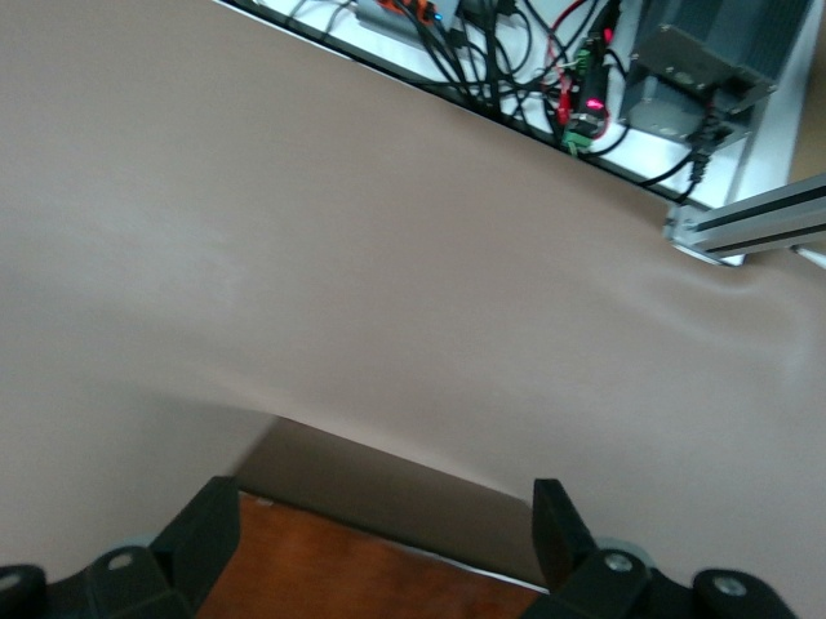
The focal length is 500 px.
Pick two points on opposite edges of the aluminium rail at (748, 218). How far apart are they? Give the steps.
True size ≈ 4.8 cm
Endpoints: (744, 200), (756, 251)
Size in pixels = √((756 − 744)² + (251 − 200)²) = 52 px
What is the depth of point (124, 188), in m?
0.469
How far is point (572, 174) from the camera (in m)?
0.527
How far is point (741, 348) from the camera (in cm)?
54.3
